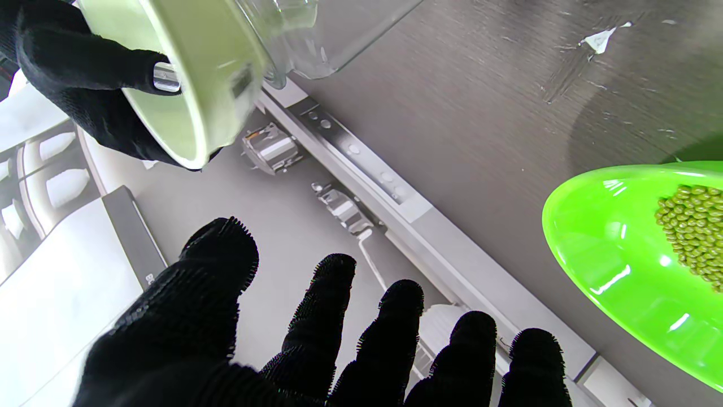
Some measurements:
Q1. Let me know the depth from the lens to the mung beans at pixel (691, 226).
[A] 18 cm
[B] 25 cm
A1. A

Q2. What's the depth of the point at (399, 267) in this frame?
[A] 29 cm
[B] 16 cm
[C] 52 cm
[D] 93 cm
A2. C

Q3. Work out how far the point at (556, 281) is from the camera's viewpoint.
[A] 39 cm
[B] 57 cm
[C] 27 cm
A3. A

